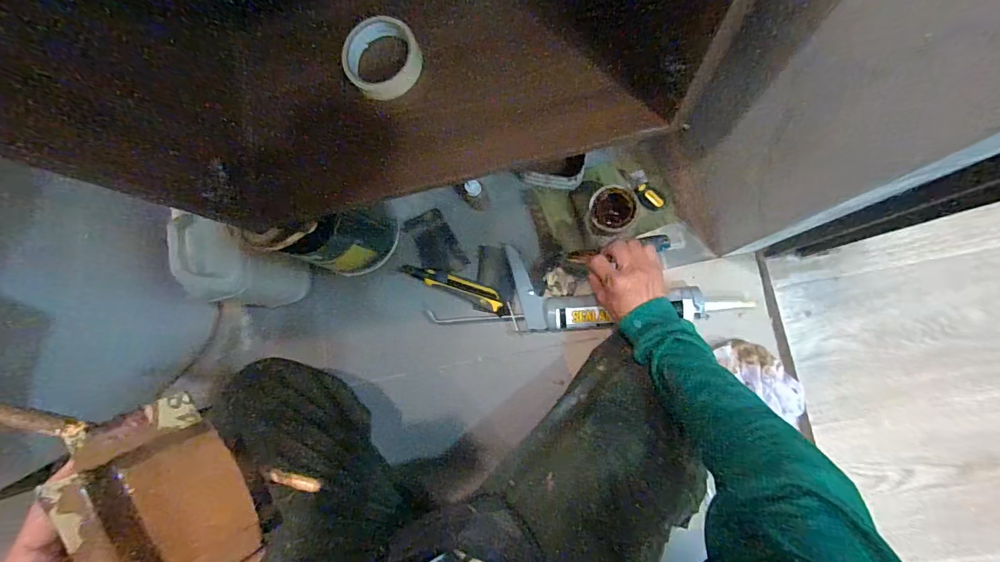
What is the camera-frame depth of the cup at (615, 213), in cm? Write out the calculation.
Edges: (612, 184), (612, 236)
Actual span across the view ≈ 8.1 cm
Apparent span = 236 - 184 = 52 px
Focal length ≈ 440 px
Distance = focal length · actual span / apparent span = 440 · 8.1 / 52 = 68.5 cm
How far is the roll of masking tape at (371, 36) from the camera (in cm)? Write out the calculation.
Edges: (381, 15), (381, 100)
Actual span across the view ≈ 10.6 cm
Apparent span = 100 - 15 = 85 px
Distance = focal length · actual span / apparent span = 440 · 10.6 / 85 = 54.9 cm
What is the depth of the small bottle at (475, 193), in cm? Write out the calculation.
Edges: (475, 179), (475, 210)
Actual span across the view ≈ 5.1 cm
Apparent span = 210 - 179 = 31 px
Distance = focal length · actual span / apparent span = 440 · 5.1 / 31 = 72.4 cm
